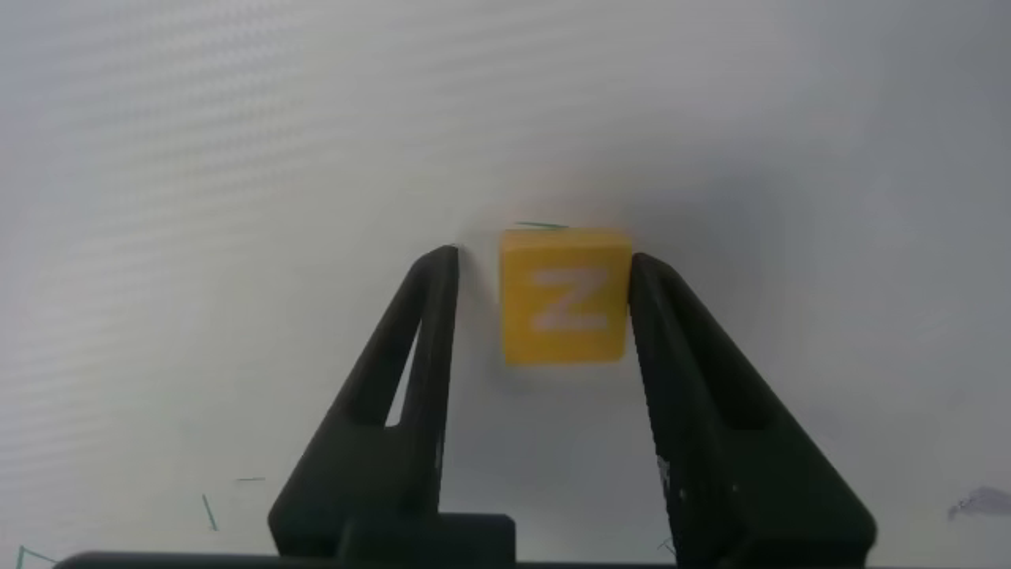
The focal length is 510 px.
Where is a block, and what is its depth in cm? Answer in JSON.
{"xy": [566, 266], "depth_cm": 13.2}
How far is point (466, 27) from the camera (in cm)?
10.8
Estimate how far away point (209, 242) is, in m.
0.122
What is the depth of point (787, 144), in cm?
12.0
